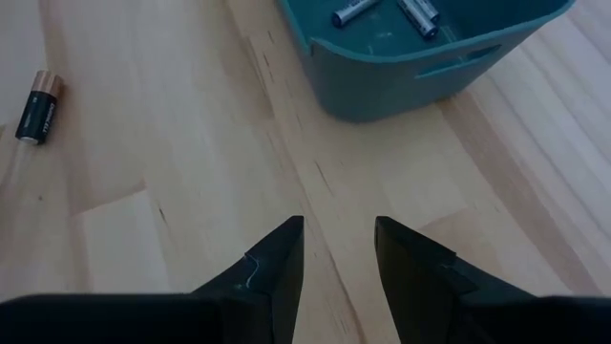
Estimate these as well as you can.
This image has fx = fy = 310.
Determine whether the battery at (39,111) or the teal tray at (380,72) is closer to the camera. -> the teal tray
What's the biggest dimension of the battery at (39,111), in mm? No need to be exact. -> 50 mm
